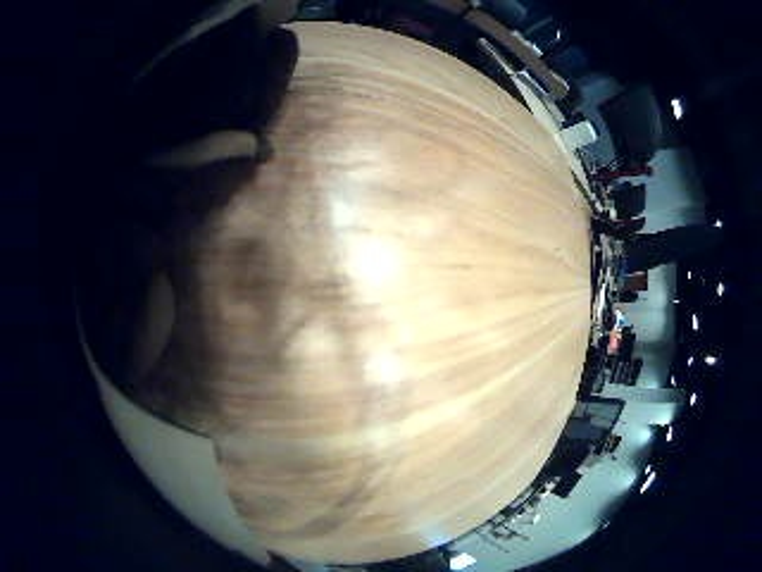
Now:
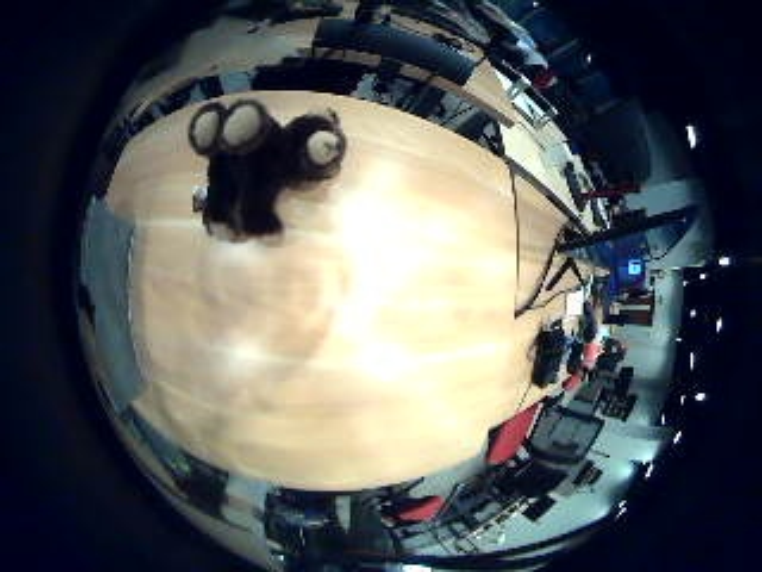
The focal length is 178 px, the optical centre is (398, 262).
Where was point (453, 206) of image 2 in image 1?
[557, 232]
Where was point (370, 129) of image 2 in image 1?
[373, 54]
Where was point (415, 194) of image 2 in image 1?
[518, 218]
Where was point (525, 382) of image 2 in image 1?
[569, 400]
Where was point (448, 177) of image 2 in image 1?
[539, 172]
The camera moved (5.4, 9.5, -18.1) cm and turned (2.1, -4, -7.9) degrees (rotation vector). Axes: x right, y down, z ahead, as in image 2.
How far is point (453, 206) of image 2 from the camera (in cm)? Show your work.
In image 1: (557, 232)
Lens distortion: too large to triangulate
Estimated depth ≈ 29.3 cm
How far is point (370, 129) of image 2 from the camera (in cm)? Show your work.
In image 1: (373, 54)
Lens distortion: too large to triangulate
Estimated depth ≈ 25.2 cm
